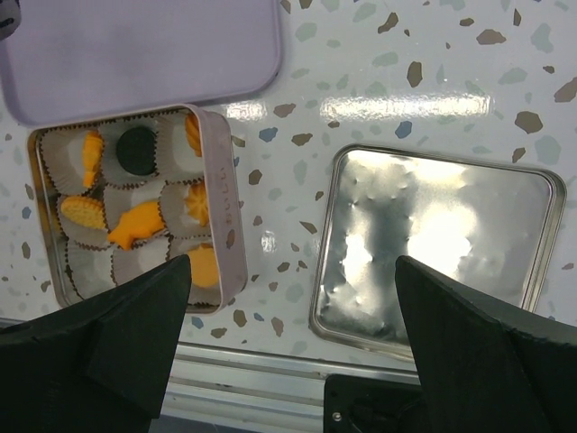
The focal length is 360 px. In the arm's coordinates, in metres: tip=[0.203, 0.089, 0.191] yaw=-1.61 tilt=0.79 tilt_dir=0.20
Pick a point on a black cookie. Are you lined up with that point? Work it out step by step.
Black cookie: pixel (135, 146)
Going straight down, the gripper lands at: (340, 219)
Error right in the picture: about -0.196 m
Error up in the picture: about 0.068 m
Picture right, in the arm's axes = (cos(yaw), sin(yaw)) = (cos(-1.61), sin(-1.61)) = (-0.039, -0.999)
Picture up, in the arm's axes = (-sin(yaw), cos(yaw)) = (0.999, -0.039)
Move = error right * picture right + error up * picture up = -0.196 * (-0.039, -0.999) + 0.068 * (0.999, -0.039) = (0.076, 0.193) m
New position = tip + move = (0.203, 0.089) + (0.076, 0.193) = (0.279, 0.282) m
Length of the move = sqrt(0.076^2 + 0.193^2) = 0.207 m
Lined up (within 0.02 m)? 0.207 >= 0.02, so no
